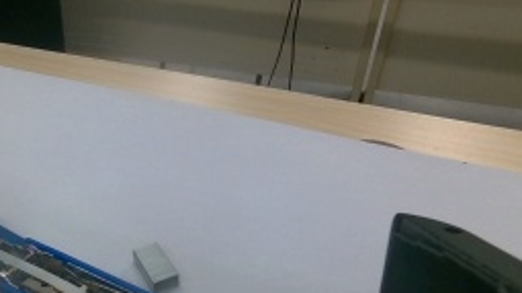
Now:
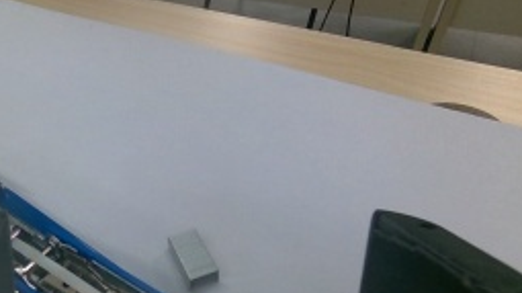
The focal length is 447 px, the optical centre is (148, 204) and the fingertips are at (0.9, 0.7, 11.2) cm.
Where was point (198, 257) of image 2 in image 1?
[160, 265]
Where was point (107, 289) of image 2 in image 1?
[82, 284]
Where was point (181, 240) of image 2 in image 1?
[144, 252]
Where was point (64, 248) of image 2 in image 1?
[42, 255]
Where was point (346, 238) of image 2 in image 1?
[291, 246]
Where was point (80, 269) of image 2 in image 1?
[58, 270]
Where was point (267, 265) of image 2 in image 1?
[221, 270]
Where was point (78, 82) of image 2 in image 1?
[47, 128]
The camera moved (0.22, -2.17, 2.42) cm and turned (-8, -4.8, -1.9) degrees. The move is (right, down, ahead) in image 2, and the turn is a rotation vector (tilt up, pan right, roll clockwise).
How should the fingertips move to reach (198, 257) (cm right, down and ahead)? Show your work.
In image 1: (160, 265)
Lens distortion: small
Without the rotation = (160, 265) rotated by (8, 4.8, 1.9) degrees = (196, 203)
Shift in y = 203 - 257 = -54 px
Pixels from centre = 203 - 204 = -1 px
Depth = (focal length · move down - pixels from centre · move ahead) / shift = (447 · (-2.17) - (-1) · 2.42) / (-54) = (-969.99 - (-2.42)) / (-54) = -967.57 / (-54) = 17.9 cm
Right of the camera = (x - centre x) · depth / focal length = (198 - 148) · 17.9 / 447 = 2.0 cm
Down from the camera = (y - centre y) · depth / focal length = (257 - 204) · 17.9 / 447 = 2.1 cm
From the fingertips = (right, down, depth) - fingertips = (2.0, 2.1, 17.9) - (0.9, 0.7, 11.2) = (1.1, 1.4, 6.7) cm
Is that point where the fingertips would close? no
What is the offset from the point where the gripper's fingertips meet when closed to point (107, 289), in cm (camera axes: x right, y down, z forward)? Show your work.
In image 1: (82, 284)
Lens distortion: small
Without the rotation = (82, 284) rotated by (8, 4.8, 1.9) degrees = (119, 219)
Shift in y = 219 - 289 = -70 px
Pixels from centre = 219 - 204 = 15 px
Depth = (focal length · move down - pixels from centre · move ahead) / shift = (447 · (-2.17) - 15 · 2.42) / (-70) = (-969.99 - 36.3) / (-70) = -1006.29 / (-70) = 14.4 cm
Right of the camera = (x - centre x) · depth / focal length = (107 - 148) · 14.4 / 447 = -1.3 cm
Down from the camera = (y - centre y) · depth / focal length = (289 - 204) · 14.4 / 447 = 2.7 cm
From the fingertips = (right, down, depth) - fingertips = (-1.3, 2.7, 14.4) - (0.9, 0.7, 11.2) = (-2.2, 2.0, 3.2) cm
Is that point where the fingertips would close? no
